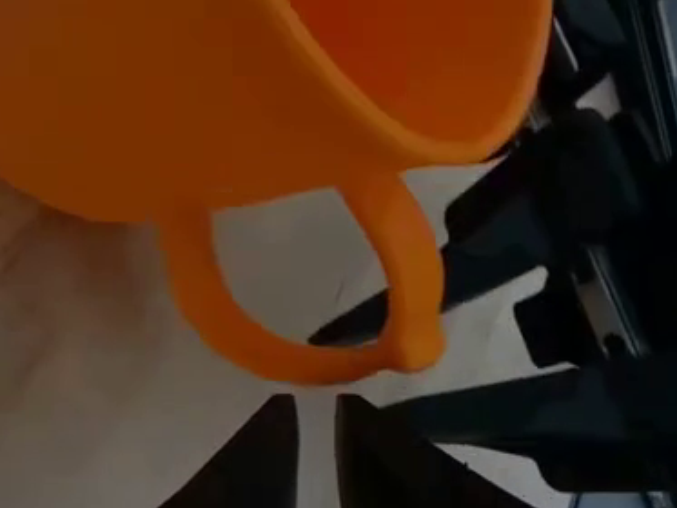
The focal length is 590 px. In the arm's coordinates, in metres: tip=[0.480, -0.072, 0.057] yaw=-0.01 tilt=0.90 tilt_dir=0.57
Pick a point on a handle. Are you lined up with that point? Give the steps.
Handle: at (291, 361)
Where the gripper would land if lowered vertically: (142, 412)
Gap right in the image ≈ 0.004 m
Gap up in the image ≈ 0.012 m
Image right, in the arm's axes = (cos(yaw), sin(yaw)) = (cos(-0.01), sin(-0.01)) = (1.000, -0.010)
Image up, in the arm's axes = (-sin(yaw), cos(yaw)) = (0.010, 1.000)
Move = gap right · image right + gap up · image up = 0.004 · (1.000, -0.010) + 0.012 · (0.010, 1.000) = (0.004, 0.012) m
Target = tip + move = (0.480, -0.072) + (0.004, 0.012) = (0.484, -0.060) m
Length of the move = √(0.004² + 0.012²) = 0.013 m
Lined up (within 0.02 m)? 0.013 < 0.02, so yes
